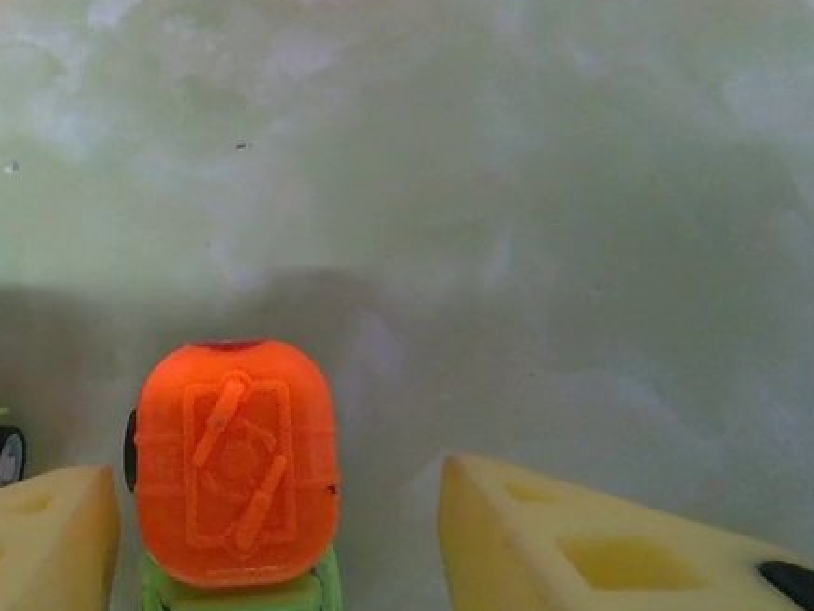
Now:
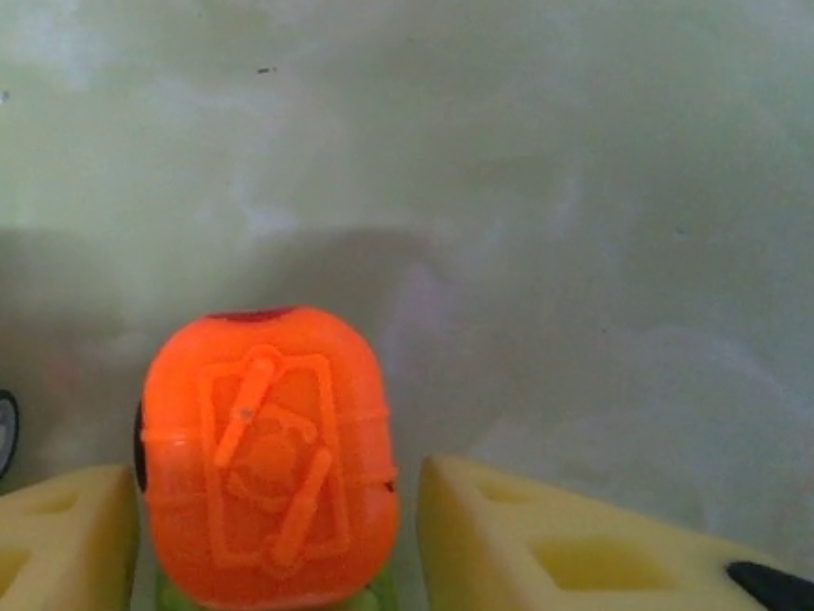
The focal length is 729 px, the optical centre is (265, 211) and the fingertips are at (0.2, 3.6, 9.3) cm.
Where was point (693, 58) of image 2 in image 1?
[609, 137]
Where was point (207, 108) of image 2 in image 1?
[191, 179]
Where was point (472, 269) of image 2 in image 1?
[417, 319]
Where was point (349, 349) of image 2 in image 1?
[305, 376]
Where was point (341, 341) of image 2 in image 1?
[300, 369]
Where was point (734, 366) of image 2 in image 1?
[643, 404]
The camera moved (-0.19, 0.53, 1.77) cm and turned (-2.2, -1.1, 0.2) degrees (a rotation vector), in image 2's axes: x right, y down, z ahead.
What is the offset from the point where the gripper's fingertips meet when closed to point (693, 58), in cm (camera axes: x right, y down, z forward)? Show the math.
In image 1: (609, 137)
Lens distortion: small
Corrected for the turn = (609, 137) rotated by (2.2, 1.1, -0.2) degrees = (628, 107)
Shift in x = 628 - 693 = -65 px
Pixels from centre = 628 - 265 = 363 px
Depth = (focal length × move right - pixels from centre × move ahead) / shift = (729 × (-0.19) - 363 × 1.77) / (-65) = (-138.51 - 642.51) / (-65) = -781.02 / (-65) = 12.0 cm
Right of the camera = (x - centre x) × depth / focal length = (693 - 265) × 12.0 / 729 = 7.0 cm
Down from the camera = (y - centre y) × depth / focal length = (58 - 211) × 12.0 / 729 = -2.5 cm
From the fingertips = (right, down, depth) - fingertips = (7.0, -2.5, 12.0) - (0.2, 3.6, 9.3) = (6.8, -6.1, 2.7) cm
Would the fingertips close on that exact spot? no
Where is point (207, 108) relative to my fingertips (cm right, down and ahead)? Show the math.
In image 1: (191, 179)
Lens distortion: small
Corrected for the turn = (191, 179) rotated by (2.2, 1.1, -0.2) degrees = (205, 151)
Shift in y = 151 - 108 = 43 px
Pixels from centre = 151 - 211 = -60 px
Depth = (focal length × move down - pixels from centre × move ahead) / shift = (729 × 0.53 - (-60) × 1.77) / 43 = (386.37 - (-106.2)) / 43 = 492.57 / 43 = 11.5 cm
Right of the camera = (x - centre x) × depth / focal length = (207 - 265) × 11.5 / 729 = -0.9 cm
Down from the camera = (y - centre y) × depth / focal length = (108 - 211) × 11.5 / 729 = -1.6 cm
From the fingertips = (right, down, depth) - fingertips = (-0.9, -1.6, 11.5) - (0.2, 3.6, 9.3) = (-1.1, -5.2, 2.2) cm
Would the fingertips close on that exact spot? no
